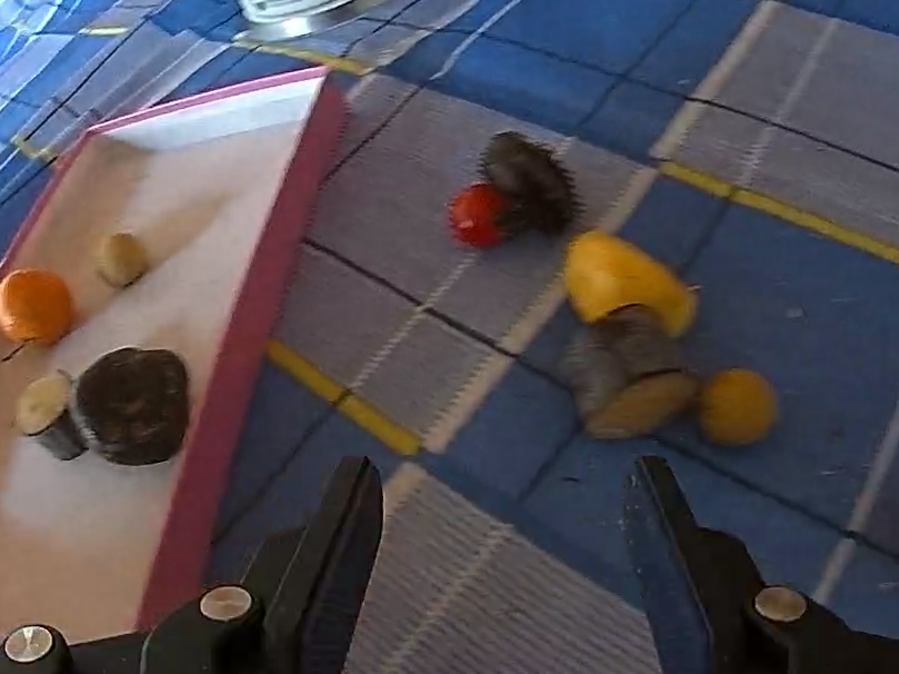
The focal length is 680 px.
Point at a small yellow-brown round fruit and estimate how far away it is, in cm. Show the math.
Pixel: (735, 398)
Edge pixels: (738, 368), (738, 444)
Span in the image = 444 - 368 = 76 px
Real span: about 2.3 cm
Depth = focal length * real span / span in the image = 680 * 2.3 / 76 = 20.6 cm
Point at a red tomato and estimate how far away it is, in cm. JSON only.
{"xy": [475, 212], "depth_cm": 26.4}
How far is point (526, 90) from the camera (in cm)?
33.3
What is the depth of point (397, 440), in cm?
23.1
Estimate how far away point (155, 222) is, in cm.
33.7
